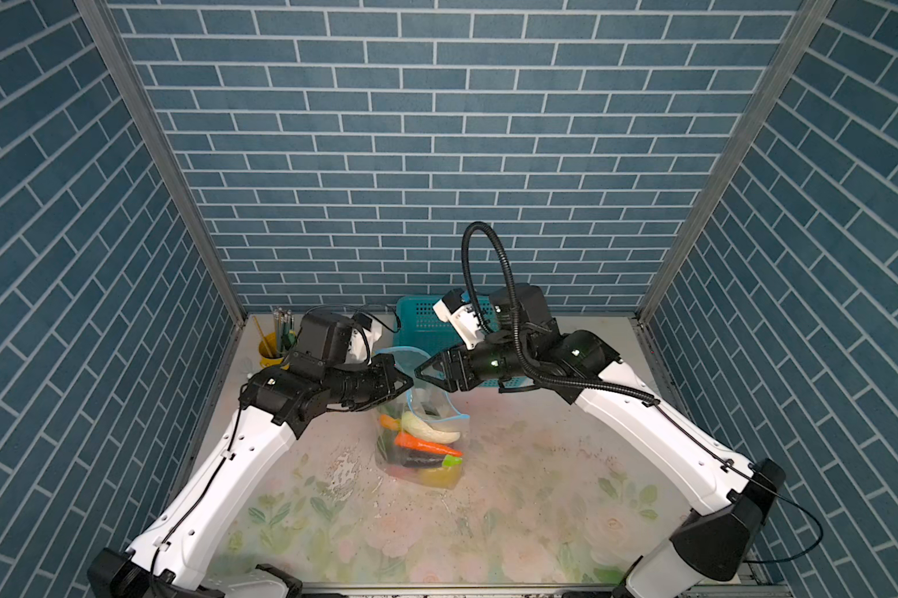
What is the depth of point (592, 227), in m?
1.054
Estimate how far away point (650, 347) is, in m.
1.229
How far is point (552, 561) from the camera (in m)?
0.815
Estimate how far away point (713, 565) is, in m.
0.476
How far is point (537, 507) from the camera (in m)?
0.887
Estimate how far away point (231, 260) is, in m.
1.124
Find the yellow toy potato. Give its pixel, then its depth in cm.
(447, 477), 88.5 cm
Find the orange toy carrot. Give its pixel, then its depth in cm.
(412, 442), 87.2 cm
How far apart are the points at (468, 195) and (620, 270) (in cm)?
48.1
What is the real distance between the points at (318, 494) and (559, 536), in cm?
50.2
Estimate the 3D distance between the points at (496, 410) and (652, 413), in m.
0.560
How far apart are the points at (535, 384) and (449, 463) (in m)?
0.376
